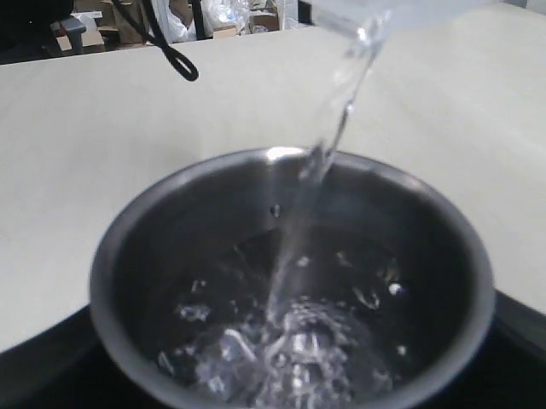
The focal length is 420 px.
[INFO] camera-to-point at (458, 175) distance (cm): 24.0
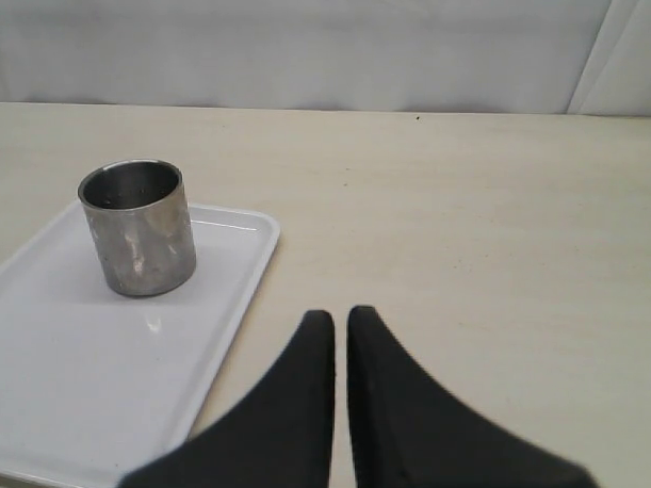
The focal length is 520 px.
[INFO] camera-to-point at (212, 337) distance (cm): 36.8
